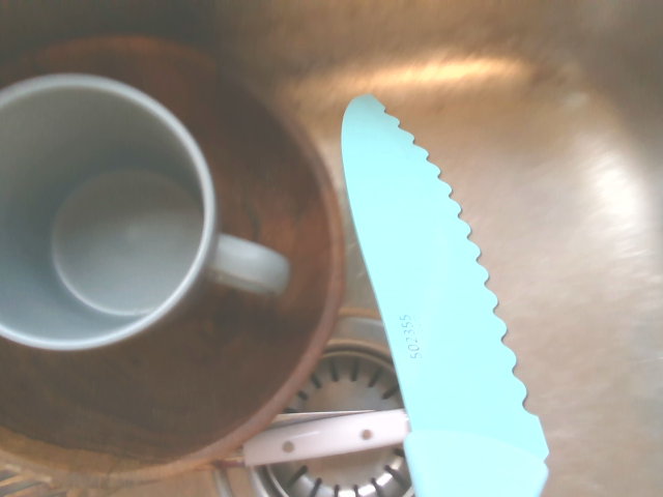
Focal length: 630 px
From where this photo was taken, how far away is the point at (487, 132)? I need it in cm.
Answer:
around 31.1cm
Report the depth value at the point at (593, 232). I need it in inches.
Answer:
around 12.0in
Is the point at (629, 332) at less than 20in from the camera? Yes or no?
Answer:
yes
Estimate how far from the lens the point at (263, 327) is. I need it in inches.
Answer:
around 11.0in
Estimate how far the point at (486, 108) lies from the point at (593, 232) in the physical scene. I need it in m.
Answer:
around 0.079m
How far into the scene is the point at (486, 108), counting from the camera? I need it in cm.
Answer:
around 31.2cm
